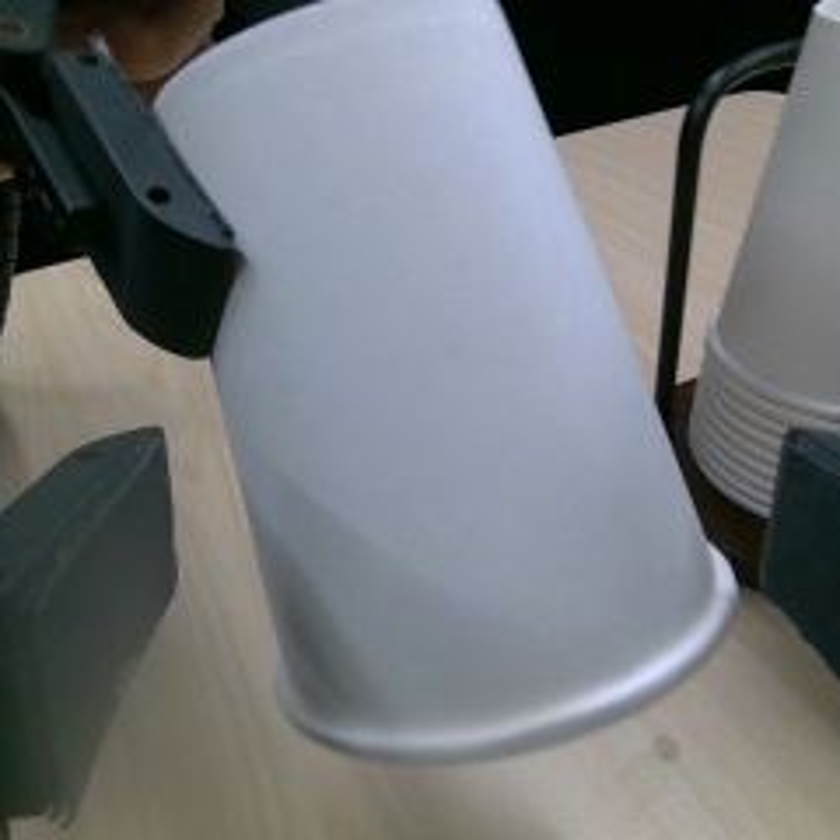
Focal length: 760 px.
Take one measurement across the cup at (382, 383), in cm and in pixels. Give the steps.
Actual size: about 5.9 cm
Edges: (224, 416), (629, 332)
Apparent size = sqrt((629 - 224)^2 + (416 - 332)^2) = 414 px
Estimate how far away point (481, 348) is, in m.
0.095
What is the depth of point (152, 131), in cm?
10.2
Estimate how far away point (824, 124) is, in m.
0.176
